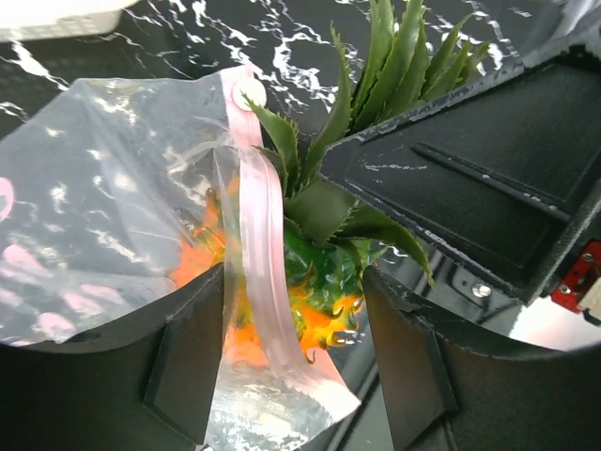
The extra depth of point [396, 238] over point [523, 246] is 0.042 m.
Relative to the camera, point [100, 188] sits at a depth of 0.280 m.
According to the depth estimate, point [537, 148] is 0.098 m from the camera.
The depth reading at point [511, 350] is 0.072 m.
